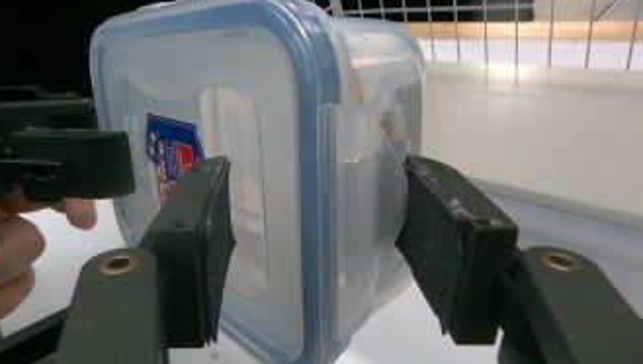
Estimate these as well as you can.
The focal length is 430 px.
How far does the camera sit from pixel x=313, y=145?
Estimated at 3.3 inches.
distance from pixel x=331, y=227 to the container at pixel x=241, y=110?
Around 1.4 inches, point to point.
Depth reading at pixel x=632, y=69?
The camera is 13.3 inches from pixel x=632, y=69.
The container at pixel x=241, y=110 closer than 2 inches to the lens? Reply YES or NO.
NO
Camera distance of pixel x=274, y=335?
The camera is 4.4 inches from pixel x=274, y=335.
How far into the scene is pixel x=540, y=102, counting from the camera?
Approximately 12.5 inches.
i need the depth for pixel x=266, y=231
It's 3.9 inches away.
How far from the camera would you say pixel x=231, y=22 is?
3.7 inches from the camera.
